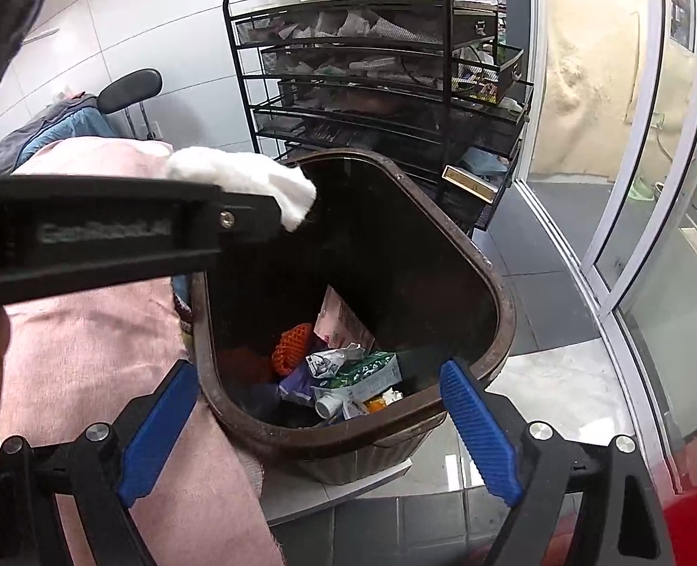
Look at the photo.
<question>Report the depth value at point (467, 464). (Unit: mm) A rough figure will do.</question>
<answer>674 millimeters.</answer>
<question>How far does the camera sit from point (349, 494)? (Unit: mm) A rough figure will do.</question>
<answer>399 millimeters.</answer>
<question>depth of point (32, 328)
(Unit: mm) A rough figure will do.</question>
<answer>122 millimeters.</answer>
<question>Of the two, point (265, 37) and point (404, 480), which is closest to the camera?</question>
<answer>Point (265, 37).</answer>
<question>What distance separates point (420, 351) from the camera? (Unit: mm) A rough figure will do.</question>
<answer>370 millimeters.</answer>
